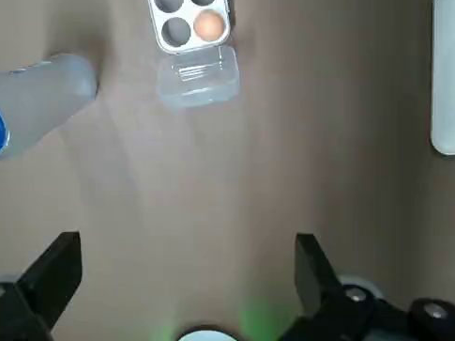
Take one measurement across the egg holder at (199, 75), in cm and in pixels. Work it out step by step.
Actual size ≈ 10.3 cm
Opposite edges: (157, 43), (230, 32)
Size in the image = √((230 − 157)² + (43 − 32)²) = 74 px
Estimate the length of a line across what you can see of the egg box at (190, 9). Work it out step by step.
Actual size ≈ 10.5 cm
Opposite edges: (152, 18), (227, 2)
Size in the image = √((227 − 152)² + (18 − 2)²) = 77 px
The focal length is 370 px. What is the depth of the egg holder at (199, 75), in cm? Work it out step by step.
Distance from the camera = focal length × actual size / size in the image = 370 × 10.3 / 74 = 51.5 cm
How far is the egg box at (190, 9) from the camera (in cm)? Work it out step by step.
Distance from the camera = focal length × actual size / size in the image = 370 × 10.5 / 77 = 50.5 cm
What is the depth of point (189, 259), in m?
0.641
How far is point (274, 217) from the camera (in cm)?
61.2
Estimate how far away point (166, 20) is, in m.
0.503
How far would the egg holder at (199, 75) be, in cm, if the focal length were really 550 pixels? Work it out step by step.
Distance from the camera = focal length × actual size / size in the image = 550 × 10.3 / 74 = 76.6 cm
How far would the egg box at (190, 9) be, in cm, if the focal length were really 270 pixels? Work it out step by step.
Distance from the camera = focal length × actual size / size in the image = 270 × 10.5 / 77 = 36.8 cm
